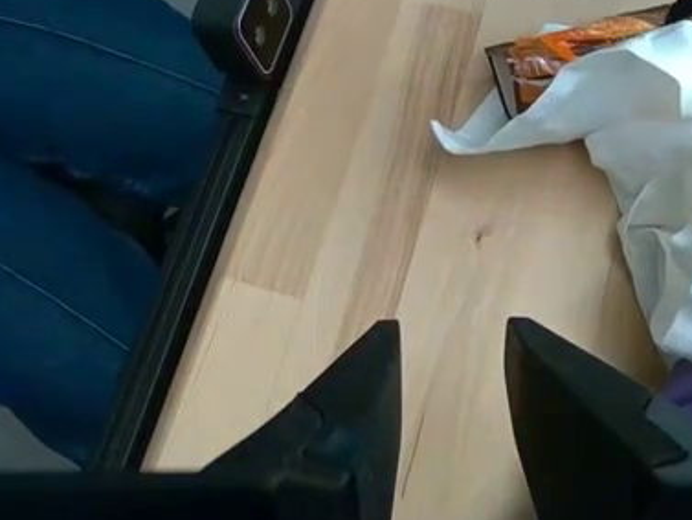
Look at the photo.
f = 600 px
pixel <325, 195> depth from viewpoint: 315mm
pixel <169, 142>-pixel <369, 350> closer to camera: Pixel <369, 350>
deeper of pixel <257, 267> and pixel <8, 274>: Pixel <8, 274>
